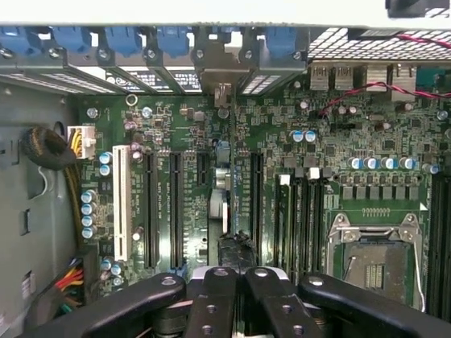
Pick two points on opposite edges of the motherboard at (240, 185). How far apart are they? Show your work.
True size: about 27.7 cm
Opposite edges: (82, 178), (435, 194)
Size in the image = sqrt((435 - 82)^2 + (194 - 178)^2) = 353 px
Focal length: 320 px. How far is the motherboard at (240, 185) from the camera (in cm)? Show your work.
Distance from the camera = focal length * true size / size in the image = 320 * 27.7 / 353 = 25.1 cm
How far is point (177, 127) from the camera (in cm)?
24.3
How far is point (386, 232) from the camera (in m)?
0.25
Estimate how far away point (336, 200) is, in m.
0.25
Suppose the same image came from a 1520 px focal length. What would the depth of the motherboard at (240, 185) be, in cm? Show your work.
Distance from the camera = focal length * true size / size in the image = 1520 * 27.7 / 353 = 119.3 cm
